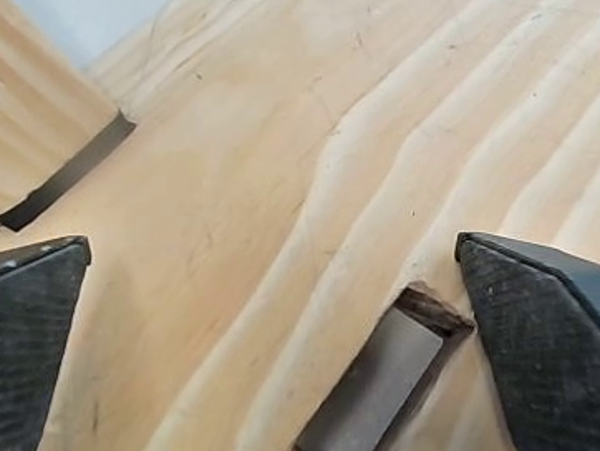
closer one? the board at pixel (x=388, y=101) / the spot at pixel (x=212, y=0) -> board at pixel (x=388, y=101)
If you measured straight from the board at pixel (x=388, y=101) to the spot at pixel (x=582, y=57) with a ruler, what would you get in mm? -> 46
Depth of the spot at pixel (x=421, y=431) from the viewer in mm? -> 86
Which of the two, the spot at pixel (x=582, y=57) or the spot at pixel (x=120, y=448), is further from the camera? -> spot at pixel (x=582, y=57)
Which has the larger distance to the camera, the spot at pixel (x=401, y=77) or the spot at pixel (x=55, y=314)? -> spot at pixel (x=401, y=77)
